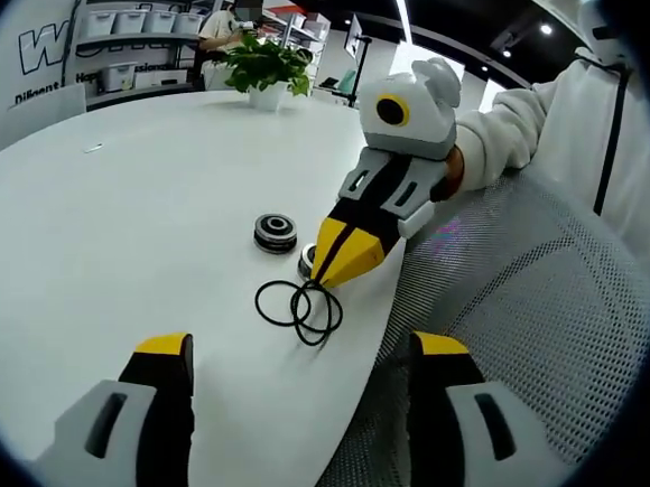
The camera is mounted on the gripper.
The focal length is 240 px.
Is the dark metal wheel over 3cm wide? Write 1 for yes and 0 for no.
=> 1
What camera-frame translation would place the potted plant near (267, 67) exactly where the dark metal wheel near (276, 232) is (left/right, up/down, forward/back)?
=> Right: 12.4cm, down: 58.5cm and back: 47.8cm.
